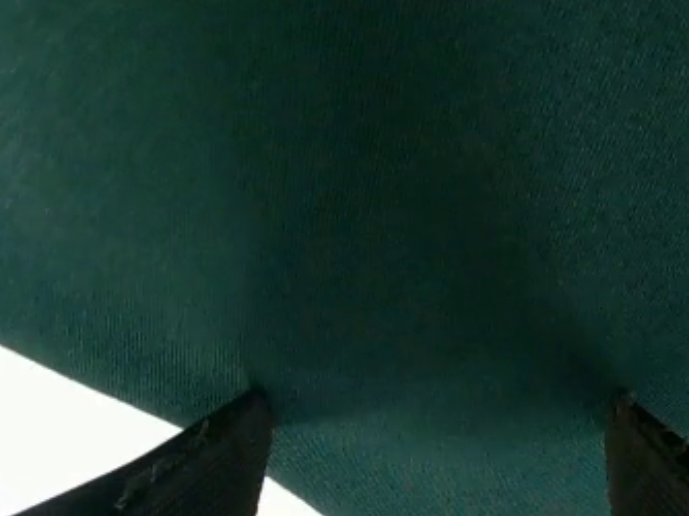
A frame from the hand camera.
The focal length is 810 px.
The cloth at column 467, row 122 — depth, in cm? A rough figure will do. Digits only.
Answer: 11
